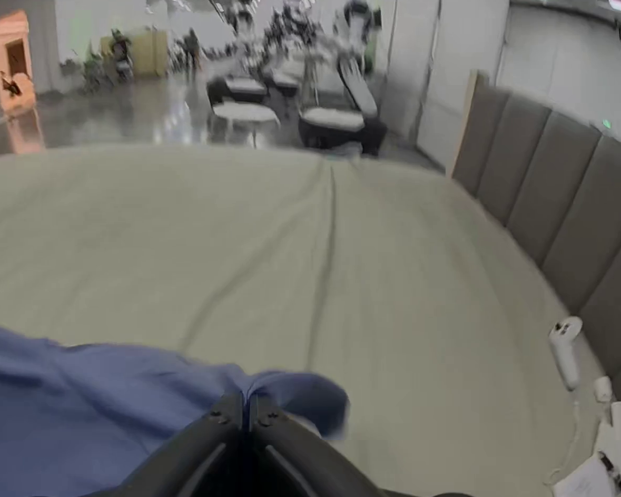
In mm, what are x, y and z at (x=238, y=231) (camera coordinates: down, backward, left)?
(-28, -476, 116)

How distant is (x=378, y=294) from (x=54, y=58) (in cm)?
778.8

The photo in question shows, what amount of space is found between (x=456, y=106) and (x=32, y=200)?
297.0 cm

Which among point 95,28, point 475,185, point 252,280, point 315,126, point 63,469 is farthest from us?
point 95,28

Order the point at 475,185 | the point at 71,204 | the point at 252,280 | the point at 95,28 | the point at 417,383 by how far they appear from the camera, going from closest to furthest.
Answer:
the point at 417,383
the point at 252,280
the point at 71,204
the point at 475,185
the point at 95,28

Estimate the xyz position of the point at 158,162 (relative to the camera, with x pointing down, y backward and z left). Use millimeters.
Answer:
(-230, -680, 377)

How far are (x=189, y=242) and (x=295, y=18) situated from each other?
2.06 metres

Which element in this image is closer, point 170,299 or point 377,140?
point 170,299

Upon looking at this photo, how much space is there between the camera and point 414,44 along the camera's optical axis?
112.58 inches

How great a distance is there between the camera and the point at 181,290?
34.9 cm

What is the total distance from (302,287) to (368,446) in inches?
8.52

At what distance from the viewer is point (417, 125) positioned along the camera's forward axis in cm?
304.3

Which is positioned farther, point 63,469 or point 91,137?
point 91,137

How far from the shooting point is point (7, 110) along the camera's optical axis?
3.76m

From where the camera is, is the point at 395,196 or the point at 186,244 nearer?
the point at 186,244

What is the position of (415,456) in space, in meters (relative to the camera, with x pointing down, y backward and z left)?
(0.197, -0.241, -0.115)

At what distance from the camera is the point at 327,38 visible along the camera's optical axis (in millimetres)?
1823

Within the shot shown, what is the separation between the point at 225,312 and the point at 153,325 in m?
0.09

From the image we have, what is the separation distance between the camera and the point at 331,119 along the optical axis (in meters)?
2.19

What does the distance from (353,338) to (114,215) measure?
44.5 cm

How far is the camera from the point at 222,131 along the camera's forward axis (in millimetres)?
1279

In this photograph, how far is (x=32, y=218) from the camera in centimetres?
40.1

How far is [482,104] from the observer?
78.9 centimetres
